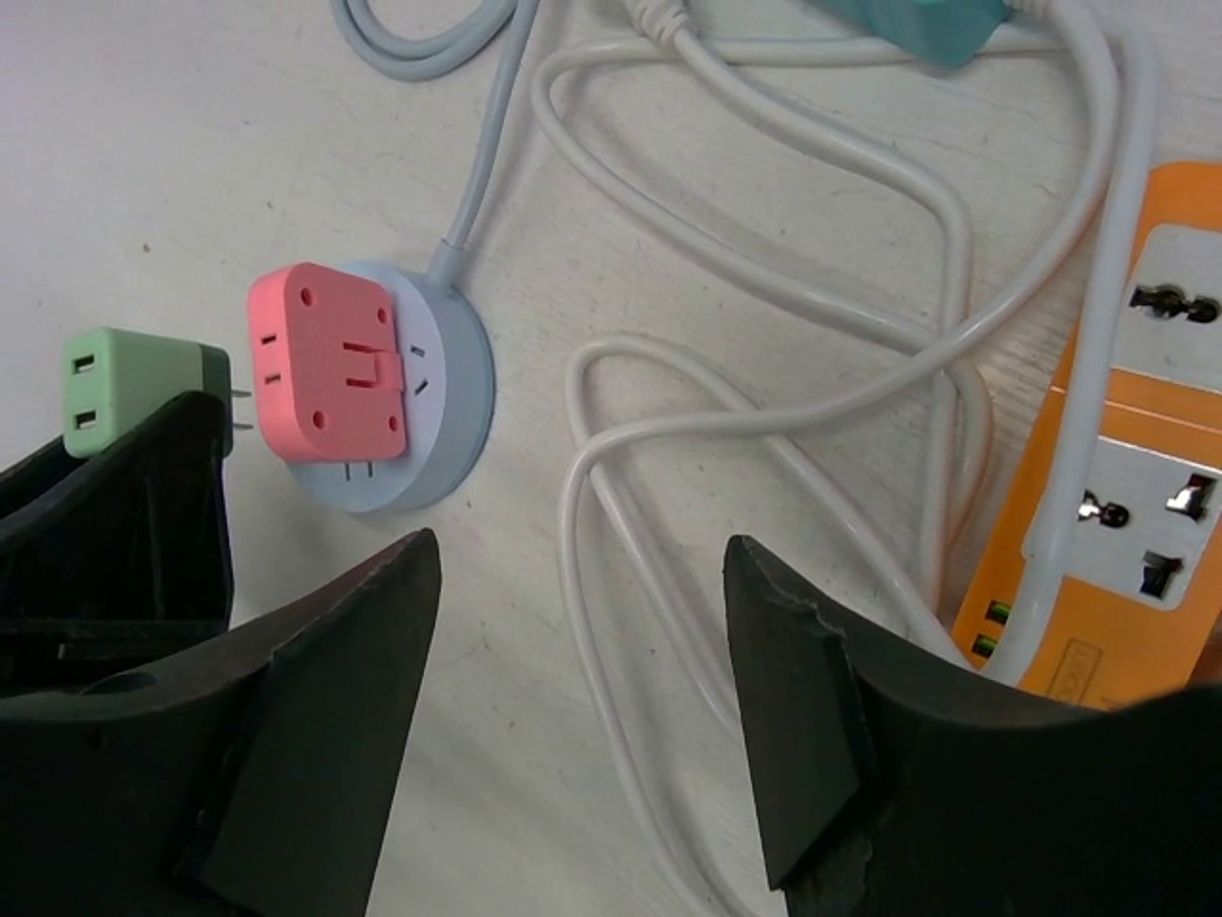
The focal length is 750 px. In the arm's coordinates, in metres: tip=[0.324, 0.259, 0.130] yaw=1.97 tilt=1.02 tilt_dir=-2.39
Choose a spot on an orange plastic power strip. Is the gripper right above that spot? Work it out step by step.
Orange plastic power strip: at (1135, 619)
Going straight down, the gripper lands at: (757, 533)
Offset right in the picture ≈ 0.100 m
Offset up in the picture ≈ -0.015 m
Picture right, in the arm's axes = (cos(yaw), sin(yaw)) = (cos(1.97), sin(1.97)) = (-0.389, 0.921)
Picture up, in the arm's axes = (-sin(yaw), cos(yaw)) = (-0.921, -0.389)
Move = offset right × picture right + offset up × picture up = 0.100 × (-0.389, 0.921) + (-0.015) × (-0.921, -0.389) = (-0.025, 0.098) m
New position = tip + move = (0.324, 0.259) + (-0.025, 0.098) = (0.299, 0.357) m
Distance to move = √((-0.025)² + 0.098²) = 0.101 m
Lined up (within 0.02 m)? 0.101 ≥ 0.02, so no
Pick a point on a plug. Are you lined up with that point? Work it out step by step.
Plug: at (121, 373)
Going straight down, the gripper lands at: (757, 533)
Offset right in the picture ≈ -0.169 m
Offset up in the picture ≈ 0.049 m
Picture right, in the arm's axes = (cos(yaw), sin(yaw)) = (cos(1.97), sin(1.97)) = (-0.389, 0.921)
Picture up, in the arm's axes = (-sin(yaw), cos(yaw)) = (-0.921, -0.389)
Move = offset right × picture right + offset up × picture up = -0.169 × (-0.389, 0.921) + 0.049 × (-0.921, -0.389) = (0.021, -0.175) m
New position = tip + move = (0.324, 0.259) + (0.021, -0.175) = (0.345, 0.084) m
Distance to move = √(0.021² + (-0.175)²) = 0.176 m
Lined up (within 0.02 m)? 0.176 ≥ 0.02, so no
